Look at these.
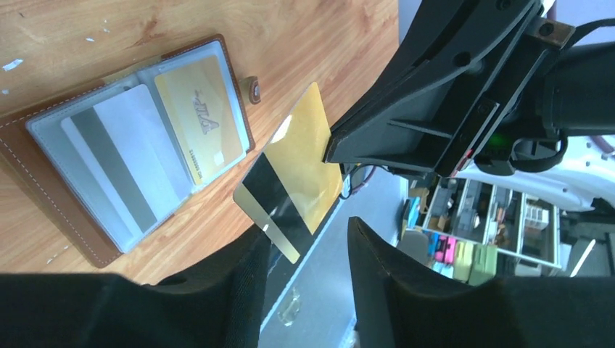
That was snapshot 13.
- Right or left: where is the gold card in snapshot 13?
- left
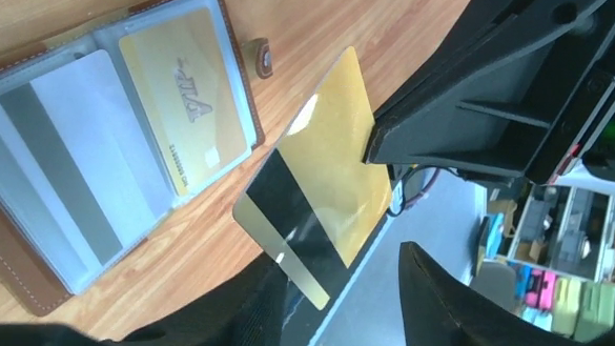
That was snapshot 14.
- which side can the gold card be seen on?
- left
